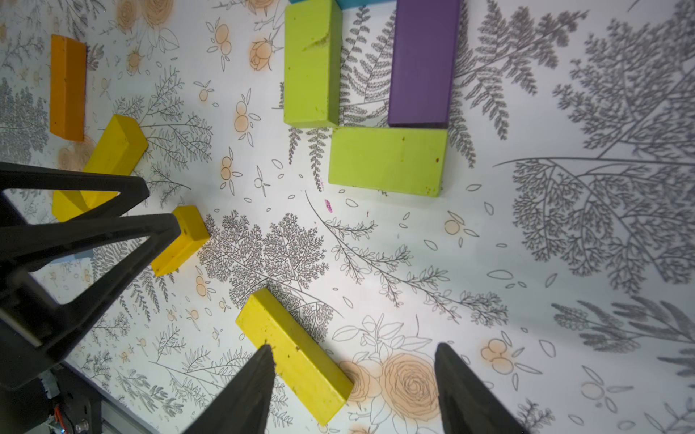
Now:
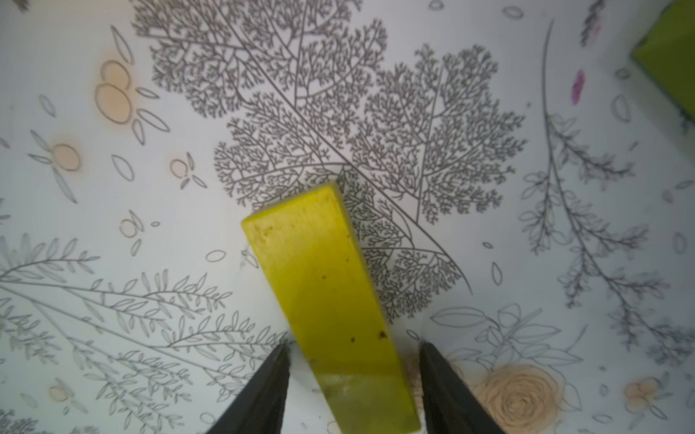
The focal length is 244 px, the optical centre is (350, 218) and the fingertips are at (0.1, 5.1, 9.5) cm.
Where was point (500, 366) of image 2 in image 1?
[385, 359]
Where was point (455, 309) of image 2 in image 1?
[340, 329]
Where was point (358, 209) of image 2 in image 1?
[278, 295]
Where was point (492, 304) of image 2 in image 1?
[356, 320]
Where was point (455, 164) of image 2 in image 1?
[302, 259]
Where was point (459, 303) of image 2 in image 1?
[340, 325]
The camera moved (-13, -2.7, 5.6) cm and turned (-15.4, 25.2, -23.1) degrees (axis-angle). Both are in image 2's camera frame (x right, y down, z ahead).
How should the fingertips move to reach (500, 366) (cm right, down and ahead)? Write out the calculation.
Match in image 1: (385, 359)
Lens distortion: small
With the camera's turn undone = (385, 359) rotated by (15.4, -25.2, 23.1) degrees = (235, 271)
Shift in x = 235 − 500 = -265 px
Pixels from centre = 235 − 350 = -115 px
Depth = (focal length × move right − pixels from centre × move ahead) ÷ shift = (244 × (-13) − (-115) × 5.6) ÷ (-265) = (-3172 − (-644)) ÷ (-265) = -2528 ÷ (-265) = 9.5 cm
Right of the camera ≈ 5.9 cm
Down from the camera ≈ 5.4 cm
Offset = (right, down, depth) − fingertips = (5.9, 5.4, 9.5) − (0.1, 5.1, 9.5) = (5.8, 0.3, 0.0) cm
Between the fingers? no
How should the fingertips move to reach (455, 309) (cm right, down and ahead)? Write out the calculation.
Match in image 1: (340, 329)
Lens distortion: small
With the camera's turn undone = (340, 329) rotated by (15.4, -25.2, 23.1) degrees = (196, 232)
Shift in x = 196 − 455 = -259 px
Pixels from centre = 196 − 350 = -154 px
Depth = (focal length × move right − pixels from centre × move ahead) ÷ shift = (244 × (-13) − (-154) × 5.6) ÷ (-259) = (-3172 − (-862.4)) ÷ (-259) = -2309.6 ÷ (-259) = 8.9 cm
Right of the camera ≈ 3.8 cm
Down from the camera ≈ 3.1 cm
Offset = (right, down, depth) − fingertips = (3.8, 3.1, 8.9) − (0.1, 5.1, 9.5) = (3.7, -2.0, -0.6) cm
Between the fingers? no
